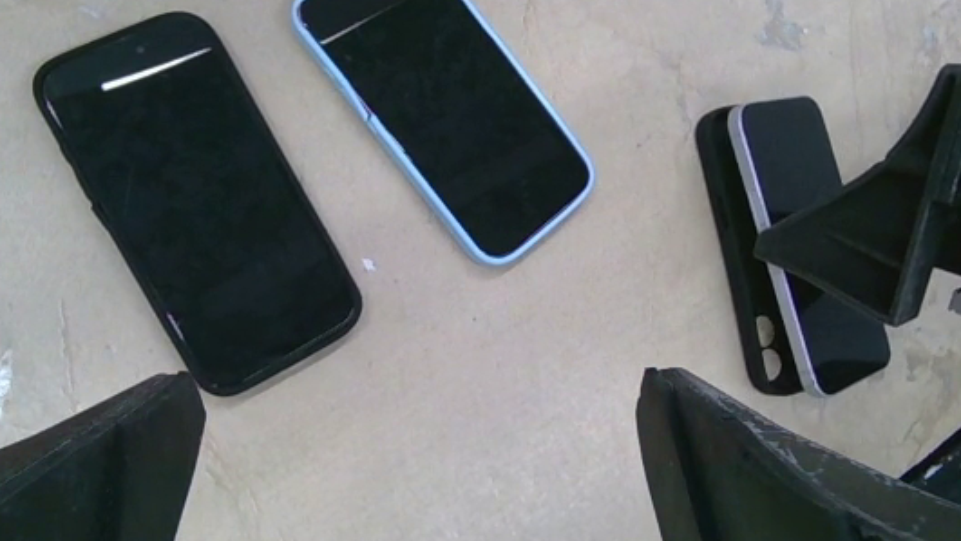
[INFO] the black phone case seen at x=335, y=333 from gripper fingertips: 18.0 centimetres
